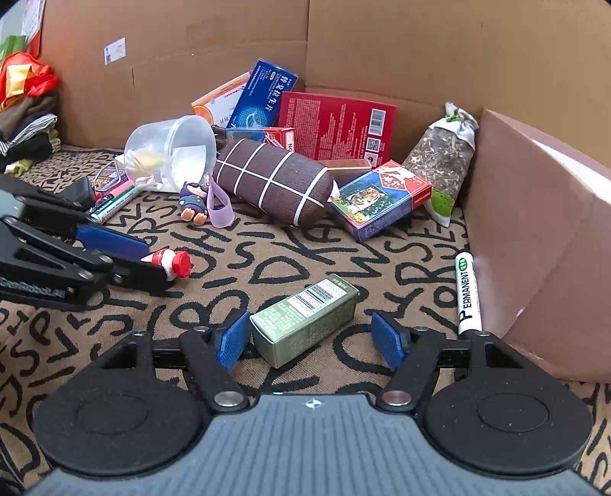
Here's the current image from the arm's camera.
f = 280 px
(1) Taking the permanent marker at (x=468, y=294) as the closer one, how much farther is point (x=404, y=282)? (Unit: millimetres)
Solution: I'd say 29 mm.
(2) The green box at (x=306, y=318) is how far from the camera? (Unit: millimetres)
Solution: Roughly 143 mm.
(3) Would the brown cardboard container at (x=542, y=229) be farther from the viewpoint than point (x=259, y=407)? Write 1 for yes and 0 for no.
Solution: 1
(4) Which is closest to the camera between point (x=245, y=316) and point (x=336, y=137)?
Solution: Point (x=245, y=316) is the nearer one.
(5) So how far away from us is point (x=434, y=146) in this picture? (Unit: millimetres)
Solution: Its depth is about 271 mm.
